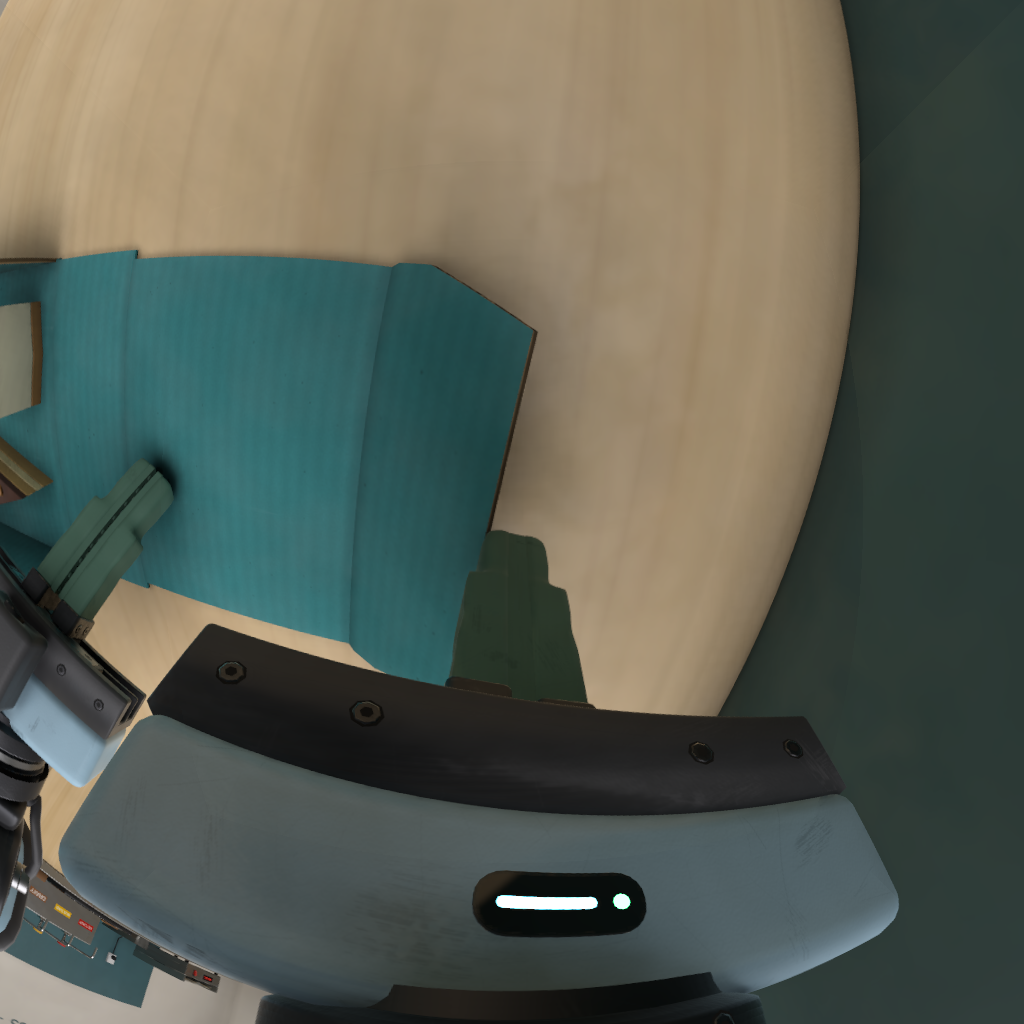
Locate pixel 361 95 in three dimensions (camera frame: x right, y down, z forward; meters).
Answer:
(-0.058, -0.162, 0.113)

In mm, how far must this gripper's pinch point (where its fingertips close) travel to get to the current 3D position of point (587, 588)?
63

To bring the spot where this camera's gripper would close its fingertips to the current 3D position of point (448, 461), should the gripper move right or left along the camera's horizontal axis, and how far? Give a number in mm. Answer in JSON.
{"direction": "left", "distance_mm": 20}

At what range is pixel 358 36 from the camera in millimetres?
99

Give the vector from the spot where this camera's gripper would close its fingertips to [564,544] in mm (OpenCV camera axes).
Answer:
(23, -2, 39)

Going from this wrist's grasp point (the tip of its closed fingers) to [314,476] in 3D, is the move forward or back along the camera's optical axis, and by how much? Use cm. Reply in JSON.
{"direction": "forward", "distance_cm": 2.1}

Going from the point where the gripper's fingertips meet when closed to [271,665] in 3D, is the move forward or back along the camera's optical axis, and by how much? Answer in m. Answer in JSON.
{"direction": "back", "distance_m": 0.096}

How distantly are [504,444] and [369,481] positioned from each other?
0.066 metres

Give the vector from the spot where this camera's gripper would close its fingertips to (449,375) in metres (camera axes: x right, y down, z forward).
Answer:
(-0.019, -0.060, -0.013)

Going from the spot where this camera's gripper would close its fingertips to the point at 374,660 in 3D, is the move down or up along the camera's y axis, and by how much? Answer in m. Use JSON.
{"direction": "down", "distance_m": 0.055}

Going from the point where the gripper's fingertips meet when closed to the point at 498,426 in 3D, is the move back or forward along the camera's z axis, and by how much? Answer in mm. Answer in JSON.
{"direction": "back", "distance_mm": 19}

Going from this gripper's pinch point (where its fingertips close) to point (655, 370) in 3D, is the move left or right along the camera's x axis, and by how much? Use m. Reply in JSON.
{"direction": "right", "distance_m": 0.056}

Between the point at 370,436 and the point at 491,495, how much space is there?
0.059 m

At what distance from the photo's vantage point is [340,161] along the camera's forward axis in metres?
0.125

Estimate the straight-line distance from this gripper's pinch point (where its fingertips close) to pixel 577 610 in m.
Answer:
0.069

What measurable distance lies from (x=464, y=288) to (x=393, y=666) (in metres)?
0.160

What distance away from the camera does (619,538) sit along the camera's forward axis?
191mm

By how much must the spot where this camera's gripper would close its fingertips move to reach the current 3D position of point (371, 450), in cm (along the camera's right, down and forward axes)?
(-5.4, -4.0, 1.4)

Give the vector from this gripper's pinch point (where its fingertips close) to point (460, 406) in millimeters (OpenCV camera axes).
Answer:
(-16, -49, -13)

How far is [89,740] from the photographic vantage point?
9.7 centimetres
